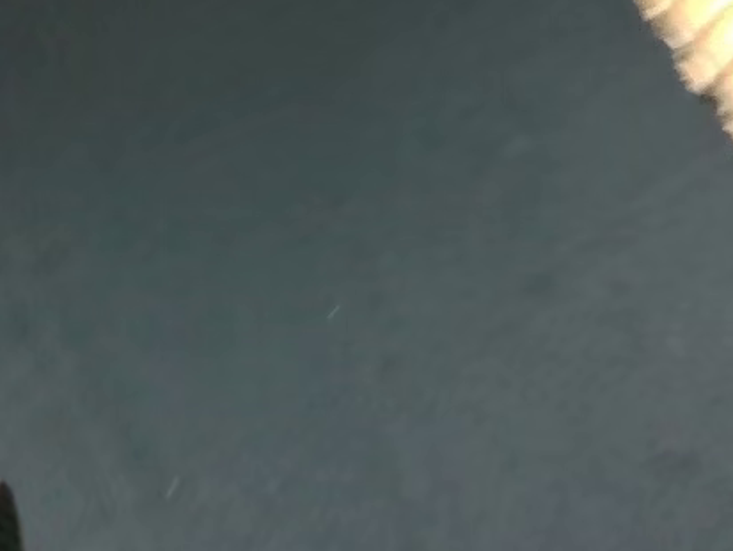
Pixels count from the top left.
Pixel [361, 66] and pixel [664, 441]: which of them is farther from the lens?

pixel [361, 66]

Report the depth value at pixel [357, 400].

approx. 0.418 m

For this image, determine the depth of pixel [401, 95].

approx. 0.466 m

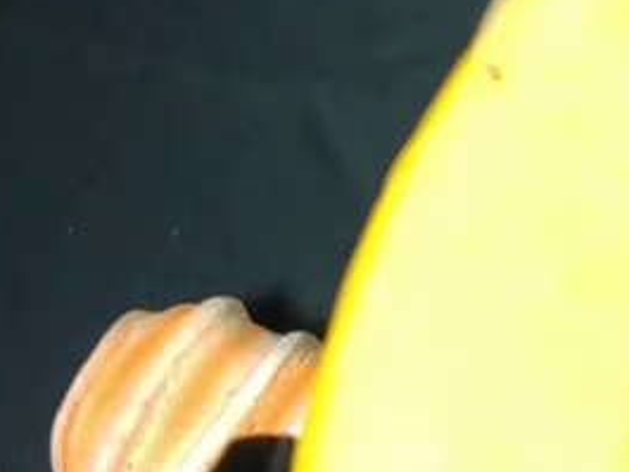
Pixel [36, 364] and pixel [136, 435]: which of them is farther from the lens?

pixel [36, 364]

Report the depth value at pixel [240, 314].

approx. 0.319 m

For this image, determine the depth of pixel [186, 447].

approx. 0.297 m

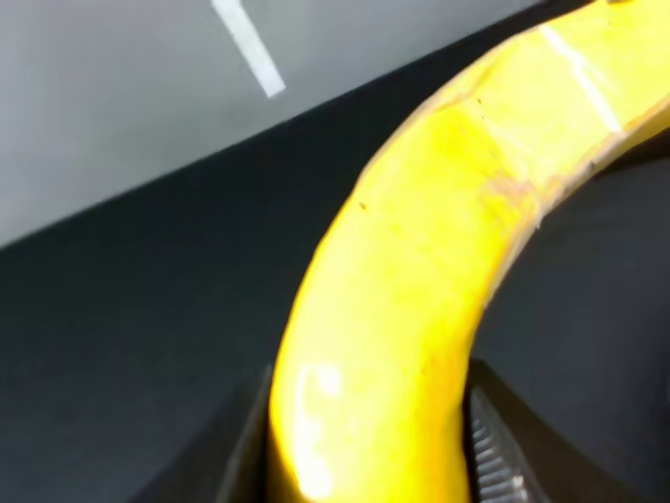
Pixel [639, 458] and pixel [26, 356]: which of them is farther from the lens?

pixel [26, 356]

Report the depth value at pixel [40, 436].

approx. 0.428 m

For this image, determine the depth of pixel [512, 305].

approx. 0.400 m

